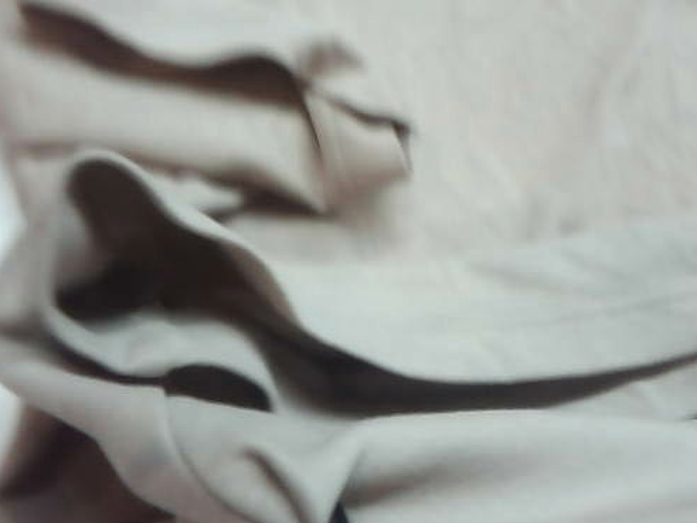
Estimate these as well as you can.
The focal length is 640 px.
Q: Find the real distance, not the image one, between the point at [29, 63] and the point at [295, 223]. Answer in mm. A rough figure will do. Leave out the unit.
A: 100
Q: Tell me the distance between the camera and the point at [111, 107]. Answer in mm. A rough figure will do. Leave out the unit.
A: 211
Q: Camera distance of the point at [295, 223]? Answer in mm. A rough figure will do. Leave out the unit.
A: 227
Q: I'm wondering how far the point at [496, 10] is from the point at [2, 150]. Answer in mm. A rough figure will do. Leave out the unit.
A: 213
